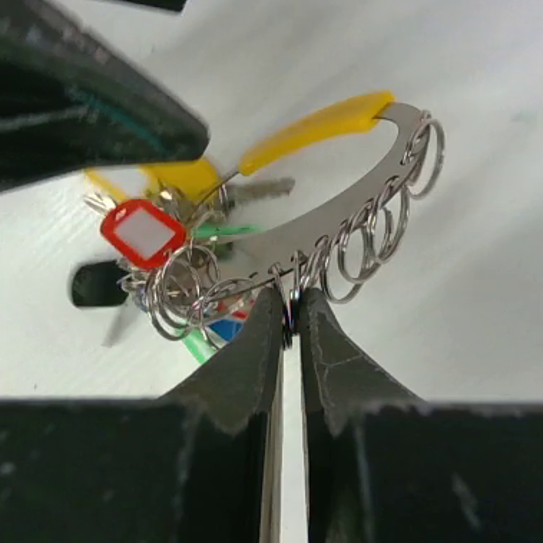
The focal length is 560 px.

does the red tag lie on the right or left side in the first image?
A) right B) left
B
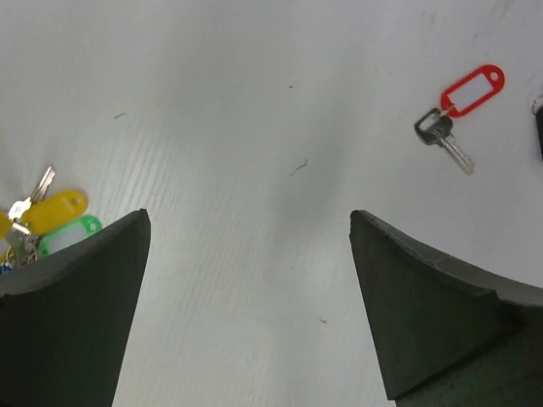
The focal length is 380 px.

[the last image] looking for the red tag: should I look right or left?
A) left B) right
B
